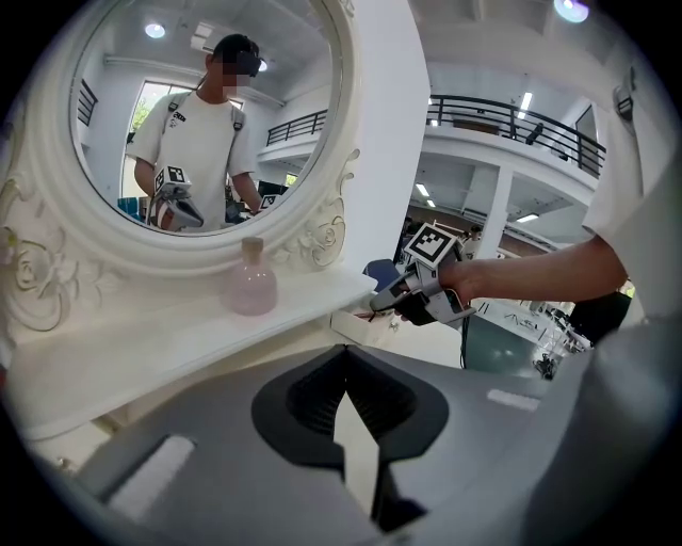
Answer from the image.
The distance of the surface at (258,277) from the surface at (463,156) is about 123.8 inches.
The distance of the surface at (225,231) from the surface at (461,300) is about 15.0 inches.
The distance of the surface at (373,245) from the surface at (221,317) is about 26.0 inches.
